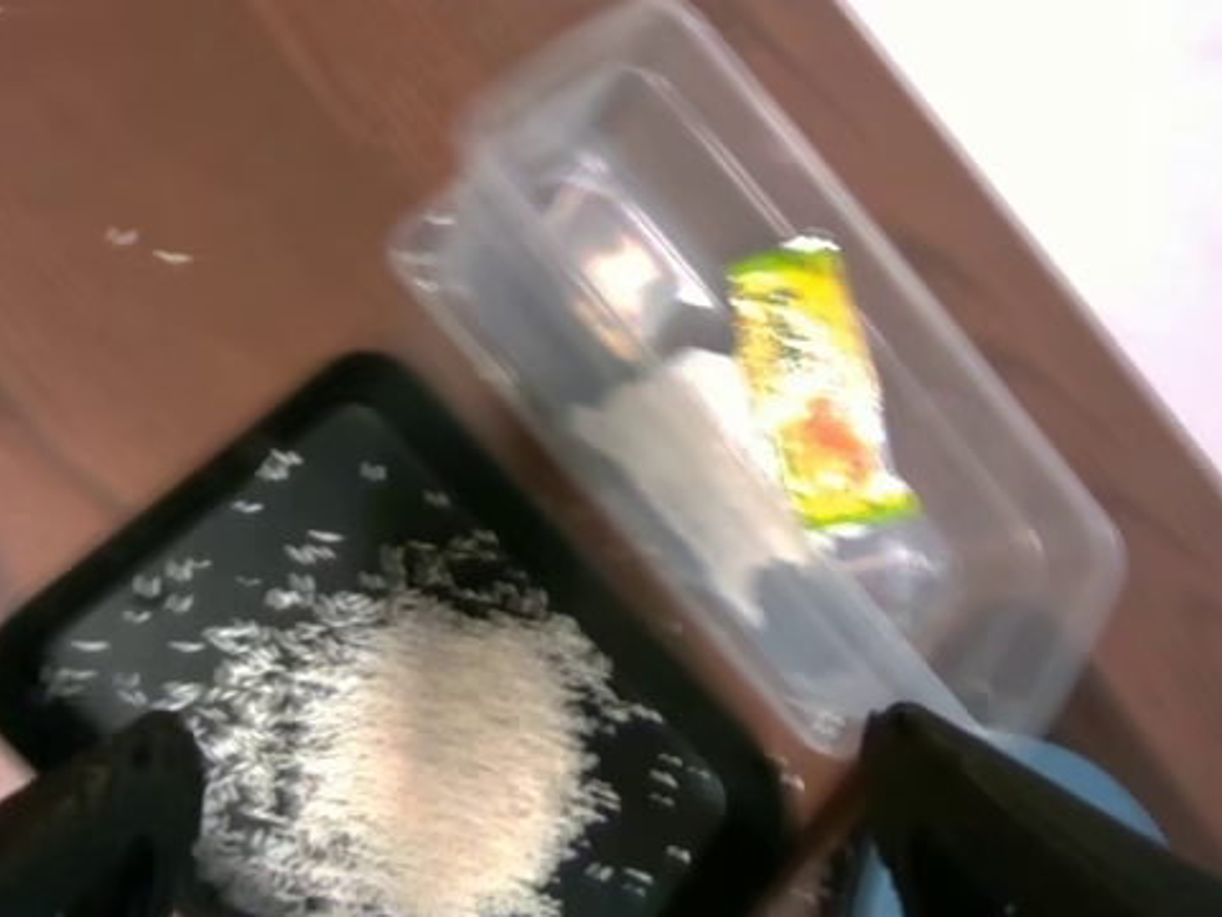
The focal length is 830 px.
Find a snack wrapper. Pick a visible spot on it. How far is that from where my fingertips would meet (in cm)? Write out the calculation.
Where the fingertips would meet: at (517, 752), depth ~ 9.5 cm
Snack wrapper: at (800, 329), depth ~ 37.0 cm
Ahead = object depth - fingertip depth = 37.0 - 9.5 = 27.5 cm
Right of the fingertips ~ 12.4 cm
Down from the fingertips ~ -9.2 cm
Distance = sqrt(ahead**2 + right**2 + down**2) = sqrt(27.5**2 + 12.4**2 + (-9.2)**2) = 31.5 cm
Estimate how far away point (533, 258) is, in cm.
31.7
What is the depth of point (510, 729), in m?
0.34
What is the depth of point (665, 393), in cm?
30.1
